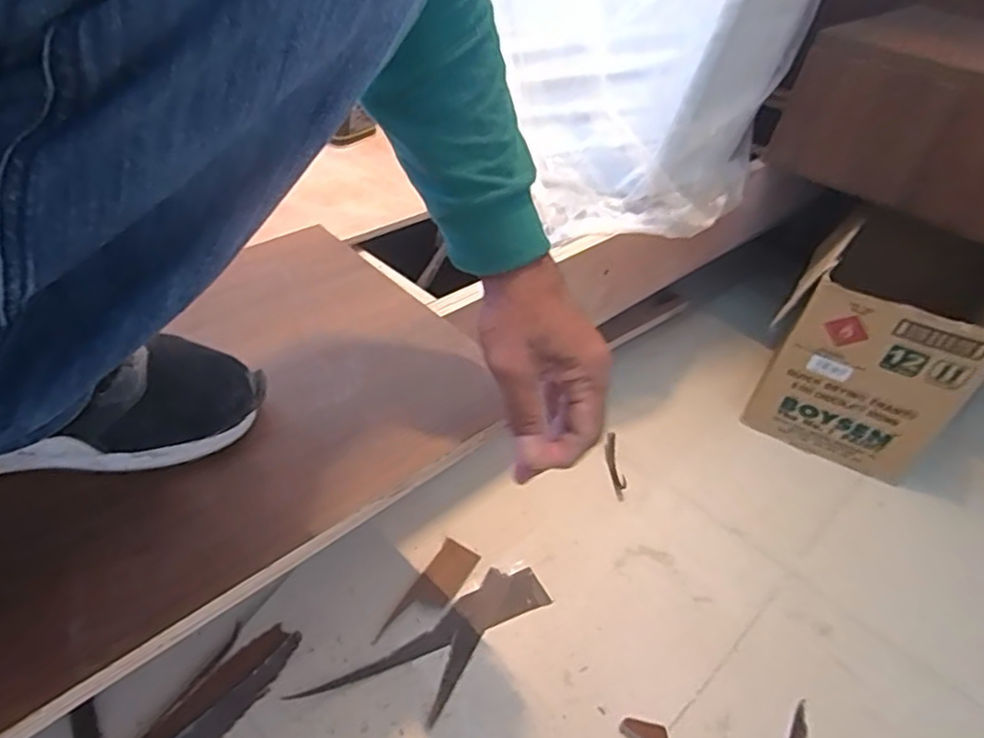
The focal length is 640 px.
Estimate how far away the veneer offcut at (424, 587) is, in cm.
75.4
